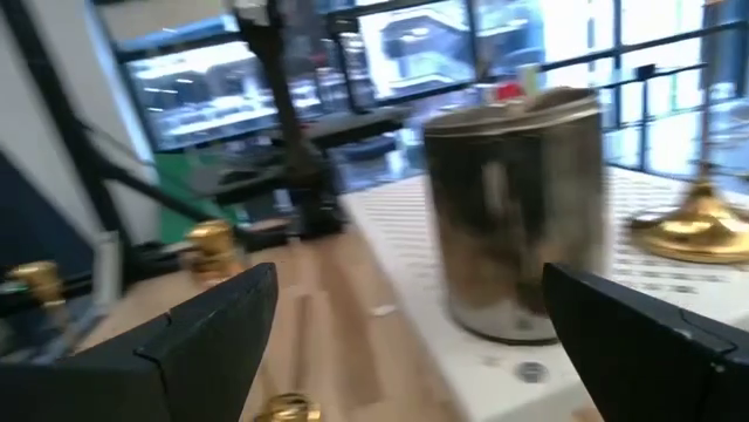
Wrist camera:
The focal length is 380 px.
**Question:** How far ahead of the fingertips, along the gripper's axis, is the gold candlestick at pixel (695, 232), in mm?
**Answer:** 75 millimeters

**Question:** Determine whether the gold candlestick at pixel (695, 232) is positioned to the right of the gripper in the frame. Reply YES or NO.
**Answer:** YES

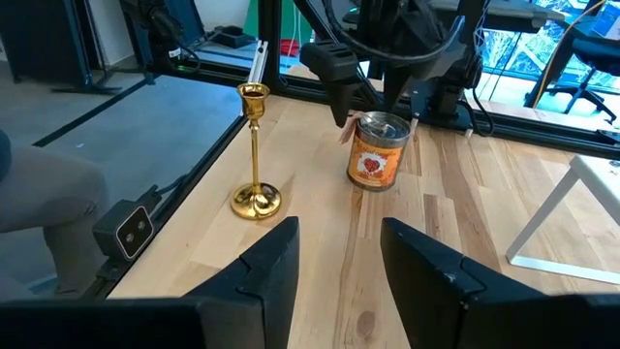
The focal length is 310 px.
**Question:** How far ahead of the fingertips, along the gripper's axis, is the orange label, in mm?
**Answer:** 314 millimeters

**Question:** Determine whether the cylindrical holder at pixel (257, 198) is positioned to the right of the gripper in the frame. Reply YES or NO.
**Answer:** NO

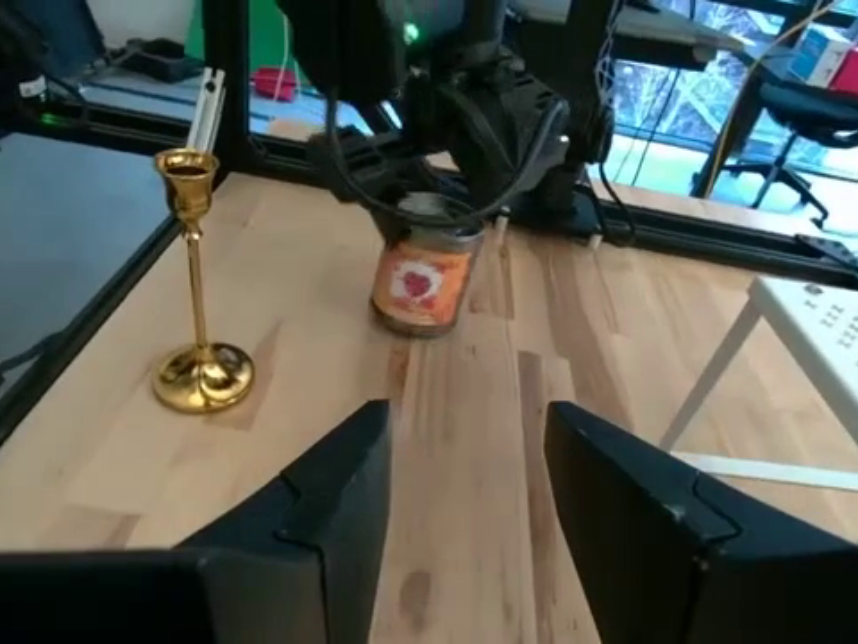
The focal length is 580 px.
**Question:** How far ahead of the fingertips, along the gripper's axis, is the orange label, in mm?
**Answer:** 327 millimeters

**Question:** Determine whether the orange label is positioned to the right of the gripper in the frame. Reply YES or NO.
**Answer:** NO

